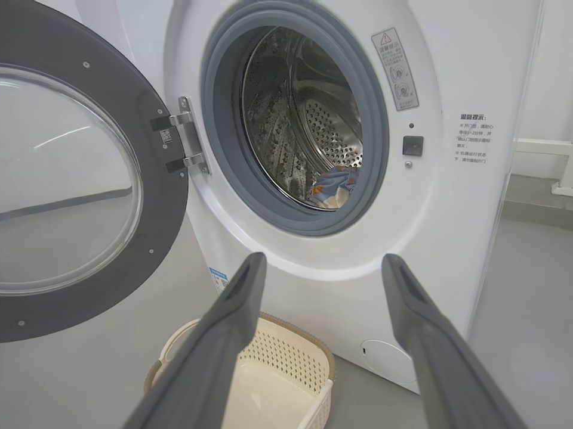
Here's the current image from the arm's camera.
the surface at <213, 183> distance from the surface at <362, 330> (inches) = 15
the surface at <436, 158> to the surface at <512, 57> straight line (inches) = 4
extra depth of the surface at <213, 183> over the surface at <390, 356> (inches) = 4
the surface at <436, 158> distance to camera (inches) = 12
depth of the surface at <547, 318> (inches) = 22
point-to-point distance the surface at <390, 356>–the surface at <255, 183> (inches) = 15
